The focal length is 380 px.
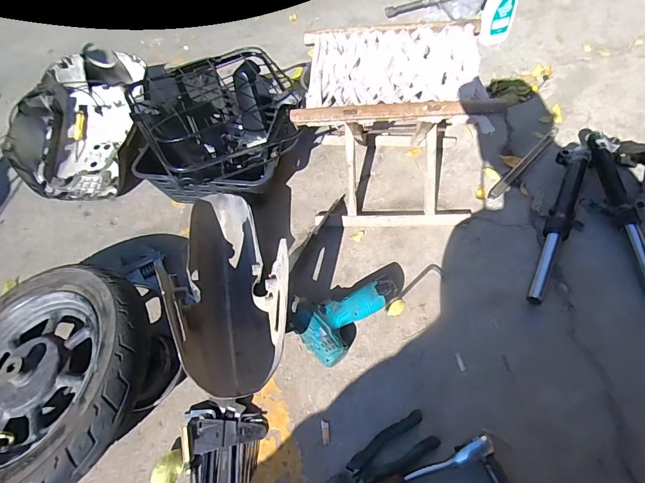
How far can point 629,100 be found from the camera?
2.683ft

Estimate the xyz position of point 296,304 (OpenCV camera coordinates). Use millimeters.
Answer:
(-44, 105, 637)

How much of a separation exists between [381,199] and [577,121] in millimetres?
461

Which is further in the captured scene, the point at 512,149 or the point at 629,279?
the point at 512,149

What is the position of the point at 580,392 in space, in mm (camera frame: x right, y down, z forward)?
(371, 217, 547)

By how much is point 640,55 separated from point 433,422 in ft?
3.16

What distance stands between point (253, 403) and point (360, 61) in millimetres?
574

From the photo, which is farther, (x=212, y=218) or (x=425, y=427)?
(x=212, y=218)

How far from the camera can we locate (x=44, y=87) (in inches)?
31.16

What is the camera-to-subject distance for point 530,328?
607mm

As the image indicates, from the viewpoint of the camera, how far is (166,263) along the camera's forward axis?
2.348 ft

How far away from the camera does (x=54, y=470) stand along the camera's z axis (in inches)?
18.00

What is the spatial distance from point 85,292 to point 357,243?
463 millimetres

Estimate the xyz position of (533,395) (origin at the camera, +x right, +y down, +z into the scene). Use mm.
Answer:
(310, 226, 559)

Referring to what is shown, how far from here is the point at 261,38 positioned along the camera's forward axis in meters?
1.05

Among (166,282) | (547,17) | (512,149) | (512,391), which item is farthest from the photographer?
(547,17)

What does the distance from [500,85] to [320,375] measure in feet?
2.56

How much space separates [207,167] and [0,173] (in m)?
0.54

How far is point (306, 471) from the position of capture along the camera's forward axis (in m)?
0.54

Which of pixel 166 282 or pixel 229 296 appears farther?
pixel 229 296

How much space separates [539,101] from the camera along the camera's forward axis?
84.9cm

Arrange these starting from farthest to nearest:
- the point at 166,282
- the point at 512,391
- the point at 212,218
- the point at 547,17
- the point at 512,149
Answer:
the point at 547,17 → the point at 512,149 → the point at 212,218 → the point at 512,391 → the point at 166,282

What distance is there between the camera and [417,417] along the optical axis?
0.56 metres
